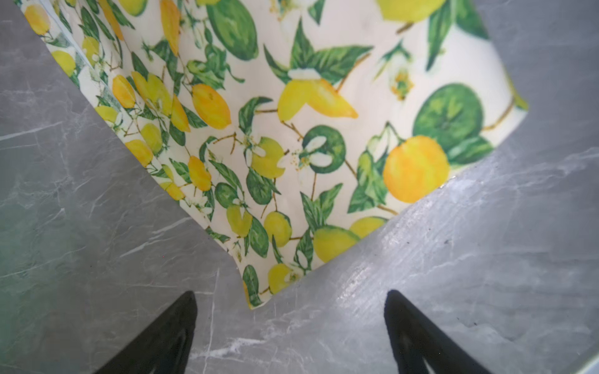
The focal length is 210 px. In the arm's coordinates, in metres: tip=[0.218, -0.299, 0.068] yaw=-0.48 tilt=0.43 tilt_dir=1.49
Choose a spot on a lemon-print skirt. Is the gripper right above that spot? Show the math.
Lemon-print skirt: pixel (298, 114)
Going straight down, the gripper lands at: (306, 253)
Error right in the picture: about 0.004 m
Error up in the picture: about 0.077 m
Picture right, in the arm's axes = (cos(yaw), sin(yaw)) = (cos(-0.48), sin(-0.48)) = (0.887, -0.462)
Picture up, in the arm's axes = (-sin(yaw), cos(yaw)) = (0.462, 0.887)
Move = error right * picture right + error up * picture up = 0.004 * (0.887, -0.462) + 0.077 * (0.462, 0.887) = (0.039, 0.066) m
Target = tip + move = (0.218, -0.299) + (0.039, 0.066) = (0.257, -0.233) m
Distance to move = sqrt(0.039^2 + 0.066^2) = 0.077 m
Lined up (within 0.02 m)? 0.077 >= 0.02, so no
